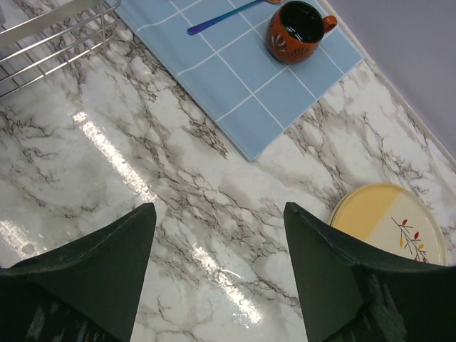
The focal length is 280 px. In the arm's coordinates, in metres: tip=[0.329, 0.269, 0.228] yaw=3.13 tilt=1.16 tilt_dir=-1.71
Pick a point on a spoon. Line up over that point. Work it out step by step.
Spoon: at (197, 28)
Where the gripper would land: (177, 232)
Gap right in the image: about 0.014 m
Gap up in the image: about 0.297 m
Image right, in the arm's axes = (cos(yaw), sin(yaw)) = (cos(3.13), sin(3.13)) = (-1.000, 0.012)
Image up, in the arm's axes = (-sin(yaw), cos(yaw)) = (-0.012, -1.000)
Move = gap right * image right + gap up * image up = 0.014 * (-1.000, 0.012) + 0.297 * (-0.012, -1.000) = (-0.018, -0.297) m
New position = tip + move = (0.329, 0.269) + (-0.018, -0.297) = (0.311, -0.028) m
Length of the move = sqrt((-0.018)^2 + (-0.297)^2) = 0.298 m
Lined up already (within 0.02 m)? 0.298 >= 0.02, so no
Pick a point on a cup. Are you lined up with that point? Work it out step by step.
Cup: at (296, 30)
Where the gripper would land: (177, 232)
Gap right in the image: about 0.165 m
Gap up in the image: about 0.309 m
Image right, in the arm's axes = (cos(yaw), sin(yaw)) = (cos(3.13), sin(3.13)) = (-1.000, 0.012)
Image up, in the arm's axes = (-sin(yaw), cos(yaw)) = (-0.012, -1.000)
Move = gap right * image right + gap up * image up = 0.165 * (-1.000, 0.012) + 0.309 * (-0.012, -1.000) = (-0.169, -0.307) m
New position = tip + move = (0.329, 0.269) + (-0.169, -0.307) = (0.160, -0.038) m
Length of the move = sqrt((-0.169)^2 + (-0.307)^2) = 0.350 m
Lined up (within 0.02 m)? 0.350 >= 0.02, so no
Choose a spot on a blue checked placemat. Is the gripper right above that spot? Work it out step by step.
Blue checked placemat: at (254, 95)
Where the gripper would land: (177, 232)
Gap right in the image: about 0.103 m
Gap up in the image: about 0.201 m
Image right, in the arm's axes = (cos(yaw), sin(yaw)) = (cos(3.13), sin(3.13)) = (-1.000, 0.012)
Image up, in the arm's axes = (-sin(yaw), cos(yaw)) = (-0.012, -1.000)
Move = gap right * image right + gap up * image up = 0.103 * (-1.000, 0.012) + 0.201 * (-0.012, -1.000) = (-0.105, -0.200) m
New position = tip + move = (0.329, 0.269) + (-0.105, -0.200) = (0.224, 0.069) m
Length of the move = sqrt((-0.105)^2 + (-0.200)^2) = 0.226 m
Lined up (within 0.02 m)? 0.226 >= 0.02, so no
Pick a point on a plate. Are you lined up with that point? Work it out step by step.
Plate: at (380, 214)
Where the gripper would land: (177, 232)
Gap right in the image: about 0.298 m
Gap up in the image: about 0.029 m
Image right, in the arm's axes = (cos(yaw), sin(yaw)) = (cos(3.13), sin(3.13)) = (-1.000, 0.012)
Image up, in the arm's axes = (-sin(yaw), cos(yaw)) = (-0.012, -1.000)
Move = gap right * image right + gap up * image up = 0.298 * (-1.000, 0.012) + 0.029 * (-0.012, -1.000) = (-0.298, -0.025) m
New position = tip + move = (0.329, 0.269) + (-0.298, -0.025) = (0.031, 0.244) m
Length of the move = sqrt((-0.298)^2 + (-0.025)^2) = 0.299 m
Lined up (within 0.02 m)? 0.299 >= 0.02, so no
